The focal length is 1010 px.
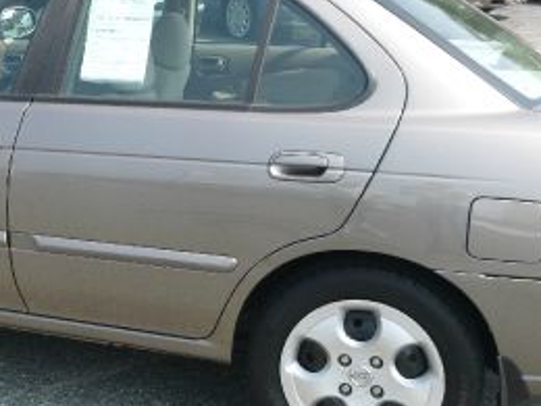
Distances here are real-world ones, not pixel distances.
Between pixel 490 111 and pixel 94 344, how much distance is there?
1.83 m

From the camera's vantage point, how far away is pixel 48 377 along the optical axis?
3.63m

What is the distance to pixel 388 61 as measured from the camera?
301 cm

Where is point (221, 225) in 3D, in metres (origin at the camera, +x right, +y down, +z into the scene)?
(-0.15, 0.07, 2.99)

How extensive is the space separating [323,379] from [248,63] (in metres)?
0.98

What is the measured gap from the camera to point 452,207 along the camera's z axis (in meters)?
2.85

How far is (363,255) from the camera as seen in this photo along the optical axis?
299cm

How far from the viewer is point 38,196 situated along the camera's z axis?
312 cm

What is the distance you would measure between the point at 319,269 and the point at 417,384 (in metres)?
0.43

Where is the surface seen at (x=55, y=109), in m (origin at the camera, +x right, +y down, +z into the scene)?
(-0.69, -0.30, 3.15)

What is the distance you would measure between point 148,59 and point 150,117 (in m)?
0.22

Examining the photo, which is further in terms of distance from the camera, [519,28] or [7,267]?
[519,28]

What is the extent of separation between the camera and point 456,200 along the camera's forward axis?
9.35 ft

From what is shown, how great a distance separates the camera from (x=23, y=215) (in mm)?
3139

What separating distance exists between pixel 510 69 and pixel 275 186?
0.89 meters

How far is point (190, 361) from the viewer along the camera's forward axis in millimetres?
3880

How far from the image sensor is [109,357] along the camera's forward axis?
3.84 m

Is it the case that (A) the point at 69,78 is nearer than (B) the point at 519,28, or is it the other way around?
(A) the point at 69,78

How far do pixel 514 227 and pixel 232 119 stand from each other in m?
0.84

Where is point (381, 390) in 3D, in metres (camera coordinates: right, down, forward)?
(0.32, 0.54, 3.05)

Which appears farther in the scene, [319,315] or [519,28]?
[519,28]
